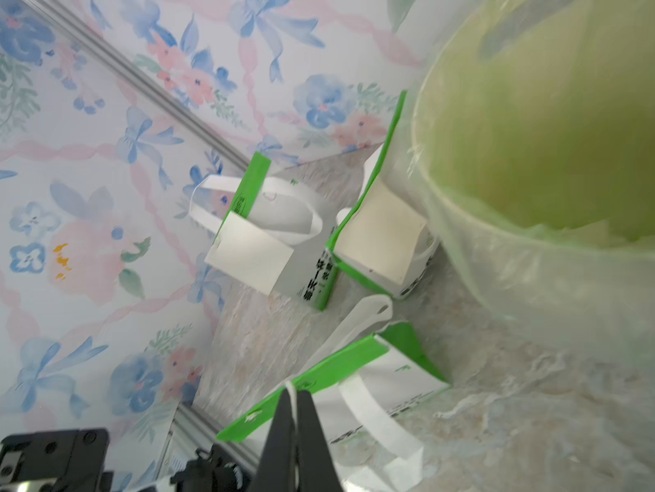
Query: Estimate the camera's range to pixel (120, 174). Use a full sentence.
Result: The distance between the lens and pixel (120, 174) is 64.4 cm.
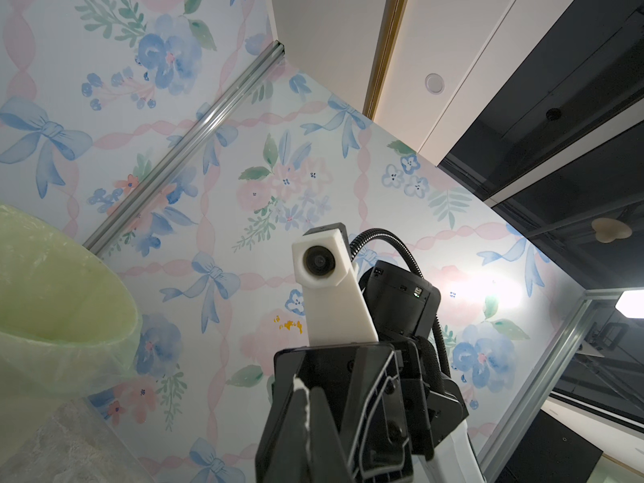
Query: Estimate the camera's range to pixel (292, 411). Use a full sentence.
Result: The distance between the lens and pixel (292, 411) is 7.9 cm.
